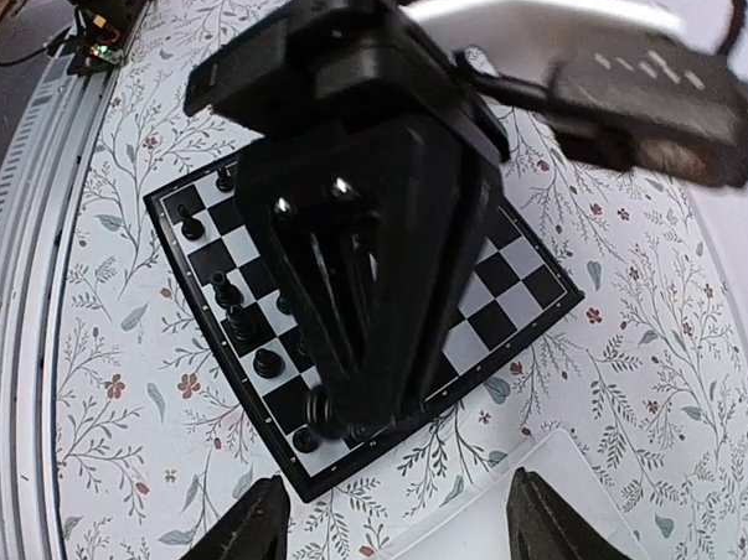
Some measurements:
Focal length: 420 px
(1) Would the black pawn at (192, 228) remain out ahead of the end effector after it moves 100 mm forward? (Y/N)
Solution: Y
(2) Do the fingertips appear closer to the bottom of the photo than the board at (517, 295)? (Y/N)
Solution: Y
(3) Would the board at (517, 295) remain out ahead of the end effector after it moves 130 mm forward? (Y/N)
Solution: Y
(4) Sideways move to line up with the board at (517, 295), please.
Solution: 104 mm right
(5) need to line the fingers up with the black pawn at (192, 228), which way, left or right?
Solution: left
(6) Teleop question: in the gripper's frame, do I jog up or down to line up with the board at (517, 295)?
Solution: down
